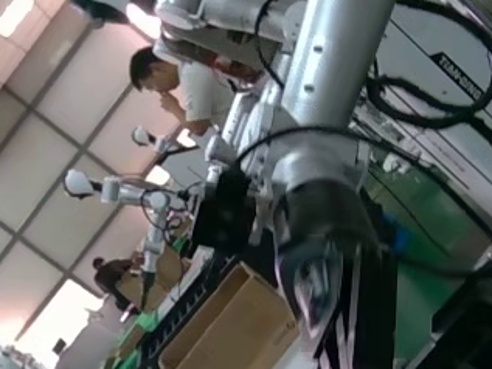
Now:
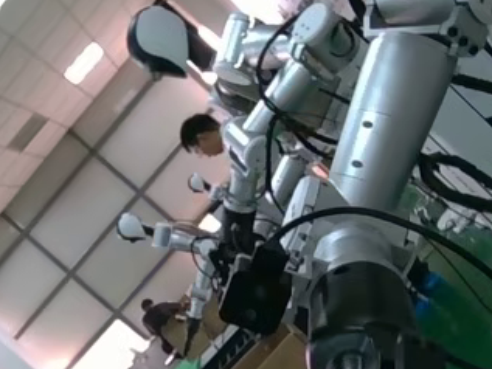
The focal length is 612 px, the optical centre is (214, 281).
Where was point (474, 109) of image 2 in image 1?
[418, 46]
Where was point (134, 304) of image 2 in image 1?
[85, 263]
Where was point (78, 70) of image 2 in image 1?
[8, 22]
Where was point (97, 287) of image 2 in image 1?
[45, 248]
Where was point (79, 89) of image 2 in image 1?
[11, 42]
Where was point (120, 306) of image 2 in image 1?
[70, 266]
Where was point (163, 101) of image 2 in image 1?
[101, 51]
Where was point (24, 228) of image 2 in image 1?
out of view
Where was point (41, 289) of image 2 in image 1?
out of view
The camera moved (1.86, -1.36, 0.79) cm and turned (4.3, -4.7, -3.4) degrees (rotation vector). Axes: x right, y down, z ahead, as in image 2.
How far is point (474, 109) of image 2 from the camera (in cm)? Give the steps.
Match in image 1: (418, 46)
Lens distortion: small
Corrected for the turn = (418, 46) rotated by (-4.3, 4.7, 3.4) degrees = (482, 105)
Parallax in x = 482 - 474 = 8 px, too small to triangulate
Depth by eye ≈ 142.1 cm
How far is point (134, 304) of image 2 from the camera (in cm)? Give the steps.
Match in image 1: (85, 263)
Lens distortion: small
Corrected for the turn = (85, 263) rotated by (-4.3, 4.7, 3.4) degrees = (137, 303)
Parallax in x = 137 - 134 = 3 px, too small to triangulate
Depth by eye ≈ 717.8 cm
